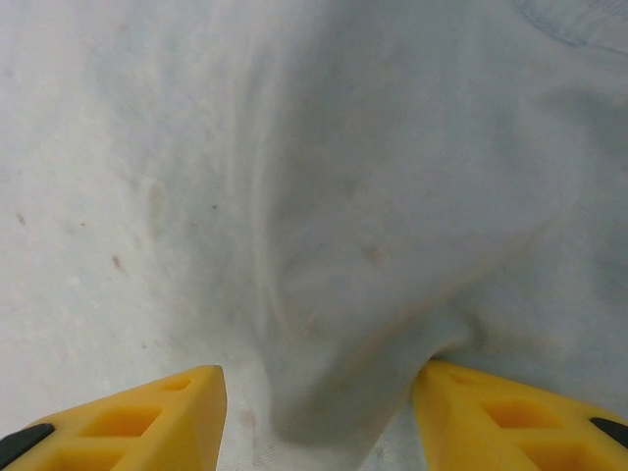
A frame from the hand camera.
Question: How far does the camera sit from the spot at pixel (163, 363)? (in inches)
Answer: 4.6

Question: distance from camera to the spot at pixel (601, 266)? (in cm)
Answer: 8.1

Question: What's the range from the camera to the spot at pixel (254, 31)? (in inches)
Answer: 4.0

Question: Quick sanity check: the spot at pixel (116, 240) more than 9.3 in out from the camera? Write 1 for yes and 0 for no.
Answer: 0

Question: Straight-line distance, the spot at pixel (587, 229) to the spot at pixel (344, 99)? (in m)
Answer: 0.062

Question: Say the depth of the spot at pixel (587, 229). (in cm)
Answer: 8.2

